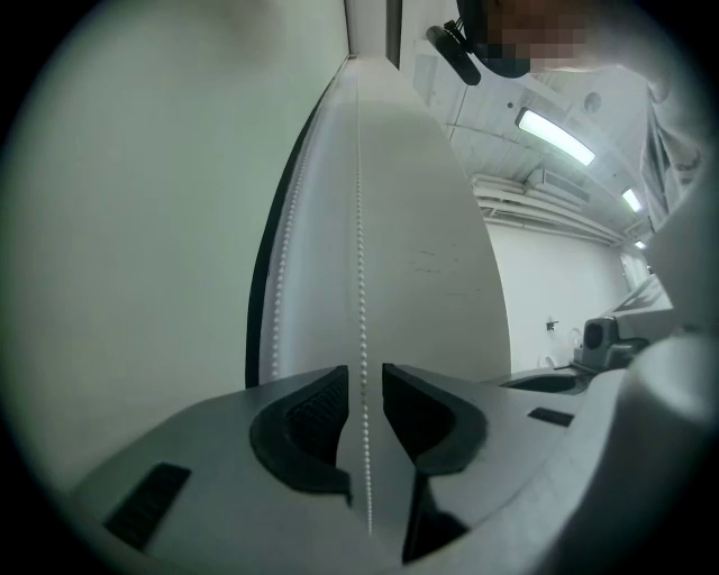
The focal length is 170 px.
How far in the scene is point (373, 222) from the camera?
161mm

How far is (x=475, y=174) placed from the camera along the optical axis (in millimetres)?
1480

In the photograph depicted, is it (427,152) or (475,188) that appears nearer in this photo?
(427,152)

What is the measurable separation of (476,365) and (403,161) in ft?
0.788

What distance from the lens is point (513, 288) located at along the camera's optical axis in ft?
5.085

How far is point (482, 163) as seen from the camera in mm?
1351

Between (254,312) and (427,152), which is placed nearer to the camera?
(254,312)

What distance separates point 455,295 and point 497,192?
2.099 metres

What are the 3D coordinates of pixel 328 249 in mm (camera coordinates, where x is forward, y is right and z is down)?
(157, -31, -34)

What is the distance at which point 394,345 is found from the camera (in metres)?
0.129

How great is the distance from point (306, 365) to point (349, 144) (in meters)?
0.281

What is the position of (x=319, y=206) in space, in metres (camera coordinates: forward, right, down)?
(0.173, -0.045, -0.088)

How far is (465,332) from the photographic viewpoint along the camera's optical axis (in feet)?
0.418

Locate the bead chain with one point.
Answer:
(360, 225)

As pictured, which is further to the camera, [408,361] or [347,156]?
[347,156]

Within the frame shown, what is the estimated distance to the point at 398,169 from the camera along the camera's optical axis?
179 millimetres

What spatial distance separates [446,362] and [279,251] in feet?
0.599

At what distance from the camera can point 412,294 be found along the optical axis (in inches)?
5.57
